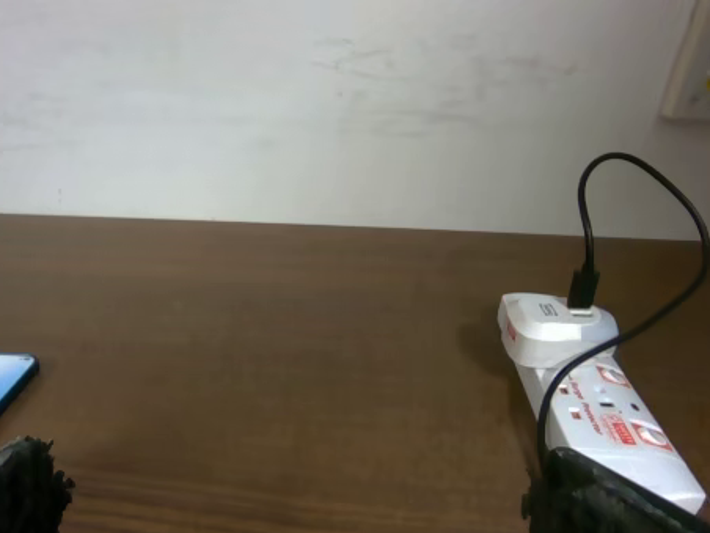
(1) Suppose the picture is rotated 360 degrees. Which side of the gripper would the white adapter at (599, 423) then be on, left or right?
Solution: Right
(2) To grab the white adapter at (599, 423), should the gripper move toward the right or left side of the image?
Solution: Right
